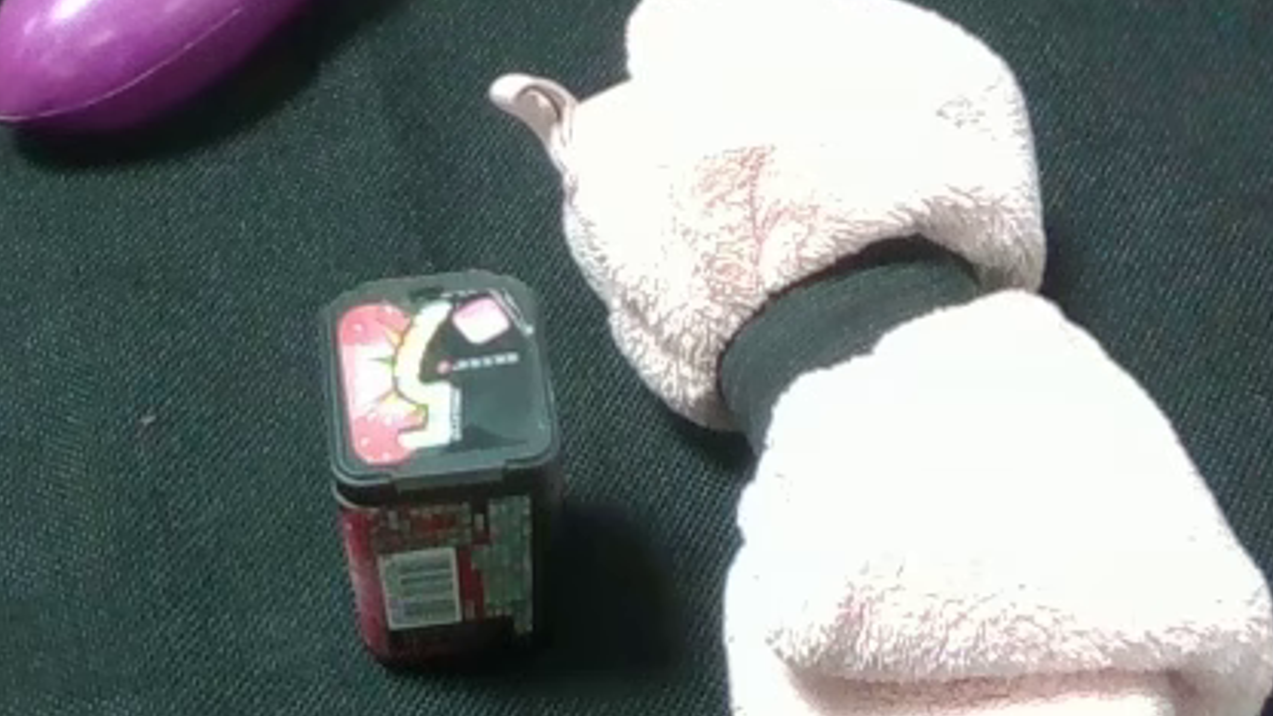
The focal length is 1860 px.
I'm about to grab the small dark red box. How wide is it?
approx. 4.0 cm

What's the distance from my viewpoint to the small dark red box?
approx. 34.1 cm

